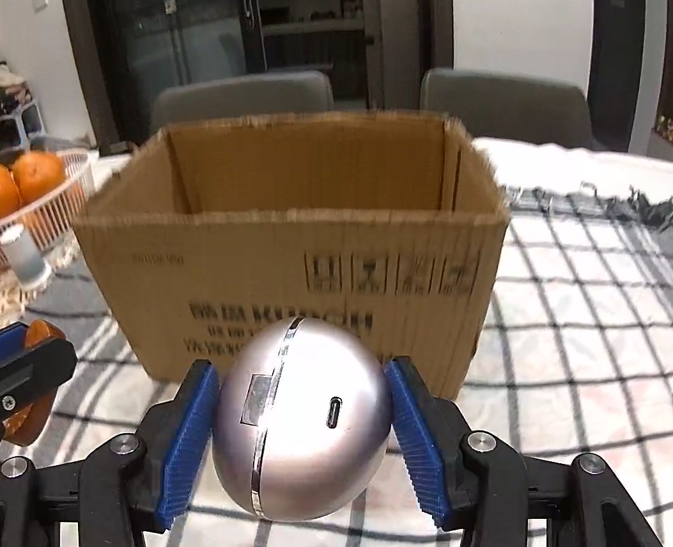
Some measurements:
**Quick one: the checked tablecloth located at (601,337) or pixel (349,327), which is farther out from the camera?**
My answer is the checked tablecloth located at (601,337).

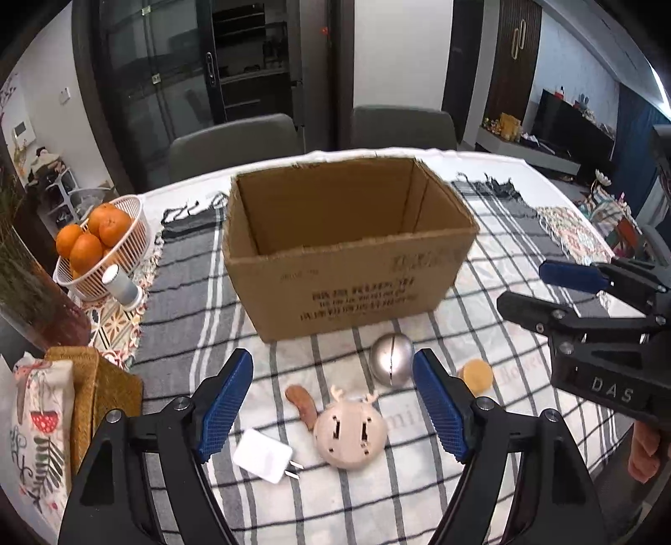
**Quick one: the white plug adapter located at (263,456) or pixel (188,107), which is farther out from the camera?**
My answer is pixel (188,107).

